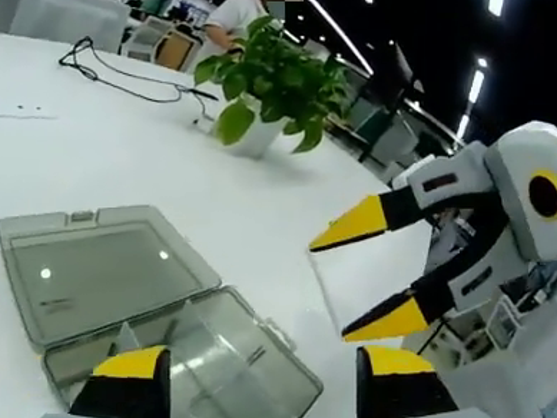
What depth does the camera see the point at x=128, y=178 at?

approximately 35.2 centimetres

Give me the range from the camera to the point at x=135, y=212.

approximately 26.7 centimetres

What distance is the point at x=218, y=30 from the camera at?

approximately 127.5 centimetres

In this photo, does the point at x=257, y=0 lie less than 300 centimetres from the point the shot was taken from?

yes

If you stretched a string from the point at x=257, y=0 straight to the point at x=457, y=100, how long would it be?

approximately 447.2 centimetres

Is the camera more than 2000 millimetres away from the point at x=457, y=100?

yes

